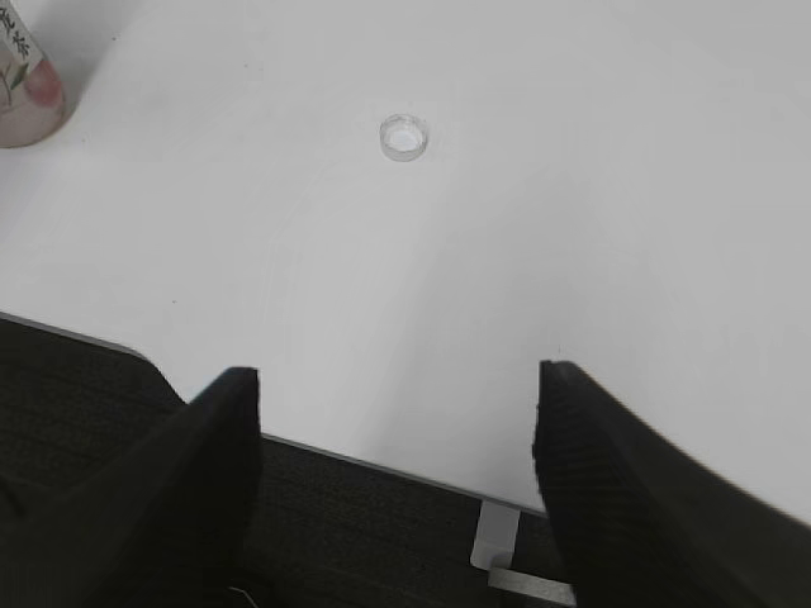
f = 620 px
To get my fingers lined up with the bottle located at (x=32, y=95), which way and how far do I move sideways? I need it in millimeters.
217 left
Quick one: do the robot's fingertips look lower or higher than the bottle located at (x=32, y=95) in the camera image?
lower
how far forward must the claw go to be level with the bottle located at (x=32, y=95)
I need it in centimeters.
29.5
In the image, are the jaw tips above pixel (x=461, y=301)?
no
